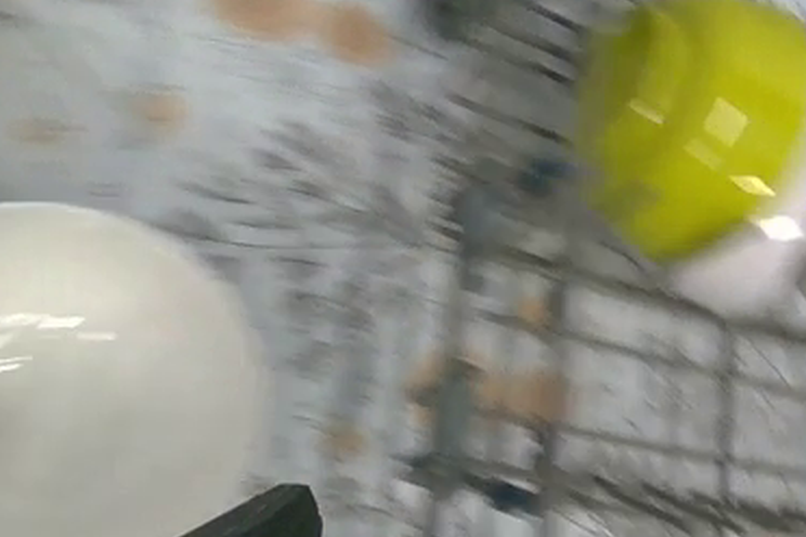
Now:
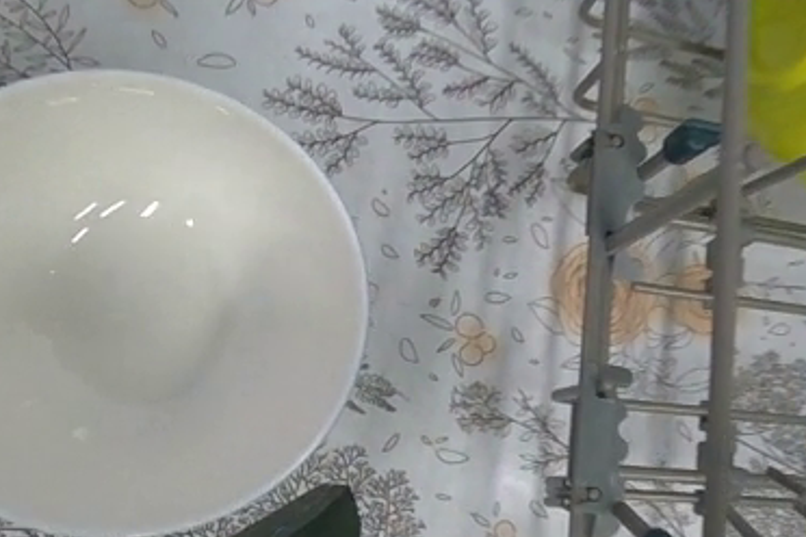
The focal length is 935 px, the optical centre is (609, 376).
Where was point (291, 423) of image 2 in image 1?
[196, 513]
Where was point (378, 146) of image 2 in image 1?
[255, 267]
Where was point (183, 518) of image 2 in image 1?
out of view
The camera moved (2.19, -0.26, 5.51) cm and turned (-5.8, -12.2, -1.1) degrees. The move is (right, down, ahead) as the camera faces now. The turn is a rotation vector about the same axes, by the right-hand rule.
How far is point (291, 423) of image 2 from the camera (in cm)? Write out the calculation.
Same point in image 1: (196, 513)
Lens distortion: small
Corrected for the turn = (196, 513) rotated by (5.8, 12.2, 1.1) degrees = (418, 406)
Shift in x = 418 - 291 = 127 px
Pixels from centre = 418 - 609 = -191 px
Depth = (focal length · move right - pixels from centre · move ahead) / shift = (935 · 2.19 - (-191) · 5.51) / 127 = (2047.65 - (-1052.41)) / 127 = 3100.06 / 127 = 24.4 cm
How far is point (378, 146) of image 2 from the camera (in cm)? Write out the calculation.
Same point in image 1: (255, 267)
Lens distortion: small
Corrected for the turn = (255, 267) rotated by (5.8, 12.2, 1.1) degrees = (468, 173)
Shift in x = 468 - 378 = 90 px
Pixels from centre = 468 - 609 = -141 px
Depth = (focal length · move right - pixels from centre · move ahead) / shift = (935 · 2.19 - (-141) · 5.51) / 90 = (2047.65 - (-776.91)) / 90 = 2824.56 / 90 = 31.4 cm
